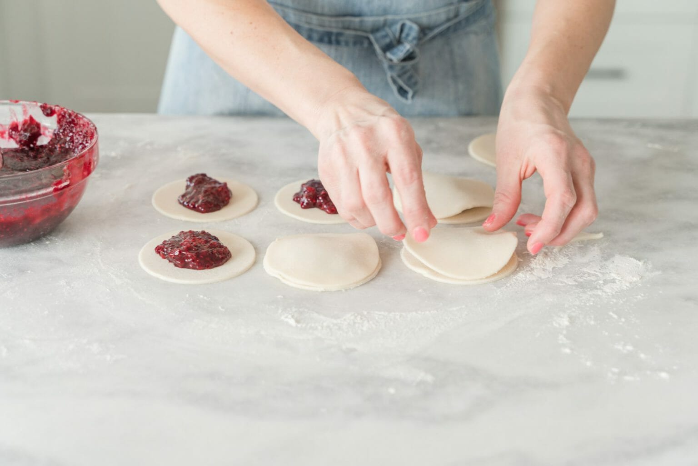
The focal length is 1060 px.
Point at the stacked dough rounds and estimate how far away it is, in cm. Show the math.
Position in the image: (463, 256)
Endpoints: (401, 256), (516, 256)
Size in pixels = 516 - 401 = 115 px
True size ≈ 9.0 cm
Depth = focal length · true size / size in pixels = 1060 · 9.0 / 115 = 83.0 cm
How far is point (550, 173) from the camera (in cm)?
82.1
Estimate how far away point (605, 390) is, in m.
0.709
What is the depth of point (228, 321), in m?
0.768
